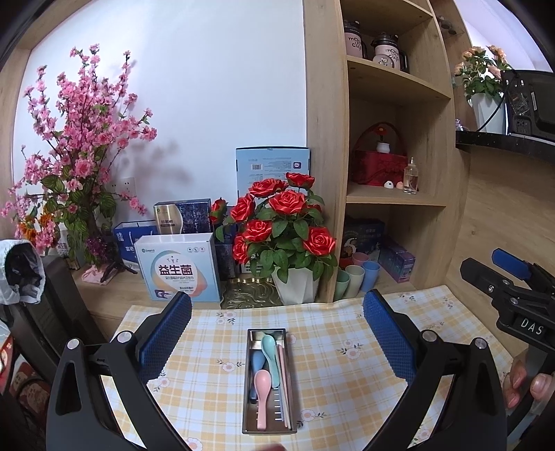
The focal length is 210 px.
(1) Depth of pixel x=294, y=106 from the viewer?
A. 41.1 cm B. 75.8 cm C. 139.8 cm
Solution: B
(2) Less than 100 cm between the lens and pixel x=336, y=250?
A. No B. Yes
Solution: B
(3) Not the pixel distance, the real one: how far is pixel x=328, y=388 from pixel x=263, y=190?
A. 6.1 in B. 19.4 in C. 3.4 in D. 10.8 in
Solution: B
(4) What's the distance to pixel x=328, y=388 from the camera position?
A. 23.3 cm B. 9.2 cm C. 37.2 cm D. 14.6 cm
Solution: C
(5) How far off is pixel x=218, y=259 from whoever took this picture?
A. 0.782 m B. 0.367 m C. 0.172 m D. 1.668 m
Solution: A
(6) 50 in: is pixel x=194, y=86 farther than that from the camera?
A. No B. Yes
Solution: A
